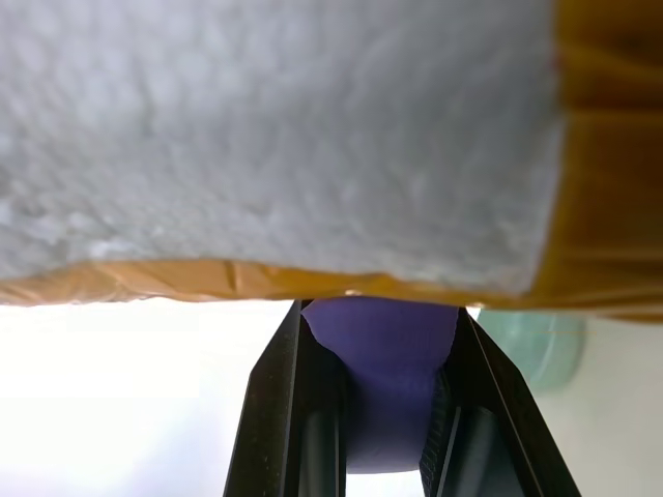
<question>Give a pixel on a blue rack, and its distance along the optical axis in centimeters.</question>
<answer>I can't tell, because I don't see any blue rack.</answer>
<question>Let me know the depth of the point at [239, 449]. A rough figure will do.</question>
<answer>6 cm or so.</answer>
<question>Where along the depth axis is the taped box at [279, 135], counting from the camera? A rough figure will do.</question>
<answer>I'd say 5 cm.</answer>
<question>At what distance from the camera does the point at [364, 324] appear? A rough figure will do.</question>
<answer>Approximately 6 cm.</answer>
